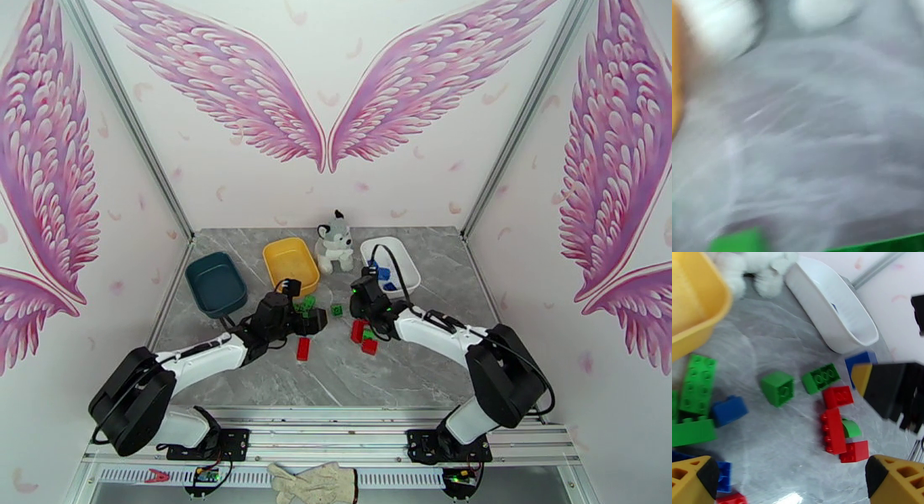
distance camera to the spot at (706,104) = 243 mm
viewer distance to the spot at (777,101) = 224 mm
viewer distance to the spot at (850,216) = 179 mm
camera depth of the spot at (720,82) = 247 mm
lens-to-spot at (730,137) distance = 224 mm
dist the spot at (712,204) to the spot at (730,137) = 48 mm
